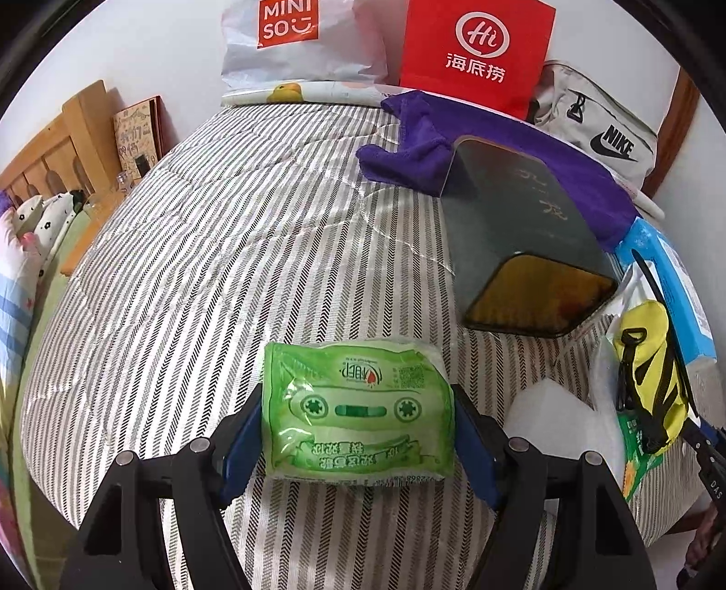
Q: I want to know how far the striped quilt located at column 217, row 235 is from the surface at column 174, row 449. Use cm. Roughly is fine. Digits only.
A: 14
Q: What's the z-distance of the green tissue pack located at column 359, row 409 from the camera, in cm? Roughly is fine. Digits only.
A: 8
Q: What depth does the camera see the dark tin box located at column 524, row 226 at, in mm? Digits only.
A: 107
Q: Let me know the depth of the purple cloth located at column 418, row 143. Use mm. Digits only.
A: 194
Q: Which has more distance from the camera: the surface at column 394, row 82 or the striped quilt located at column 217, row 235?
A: surface at column 394, row 82
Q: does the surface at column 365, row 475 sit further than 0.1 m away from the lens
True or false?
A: False.
